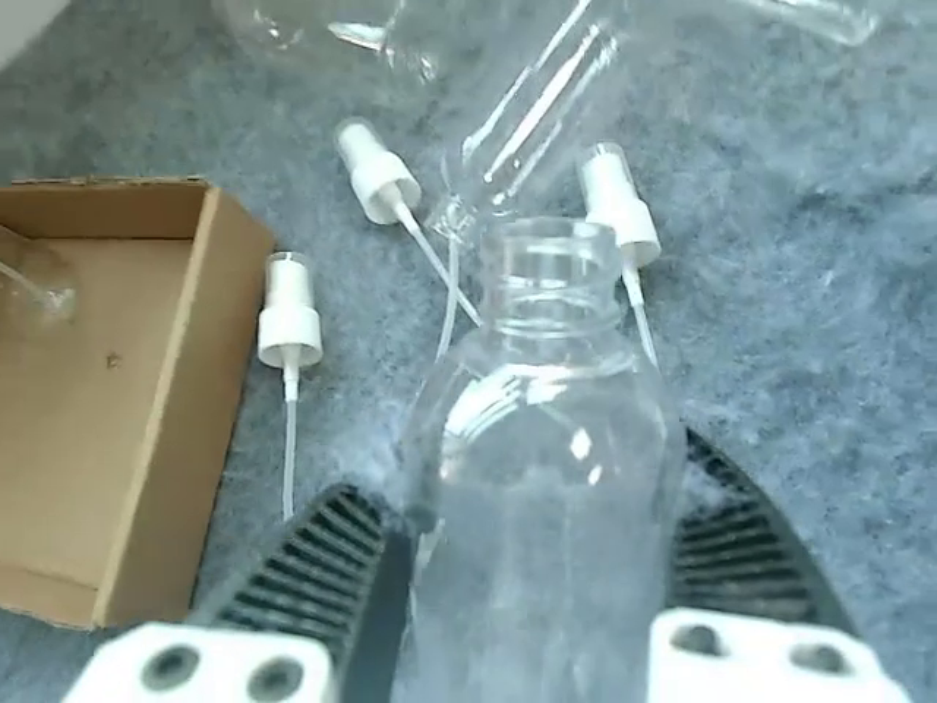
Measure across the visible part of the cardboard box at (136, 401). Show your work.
Real size ≈ 15.7 cm
Opposite edges: (136, 182), (136, 620)
Size in the image = 620 - 182 = 438 px
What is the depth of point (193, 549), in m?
0.236
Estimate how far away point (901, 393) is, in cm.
19.2
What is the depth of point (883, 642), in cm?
17.5
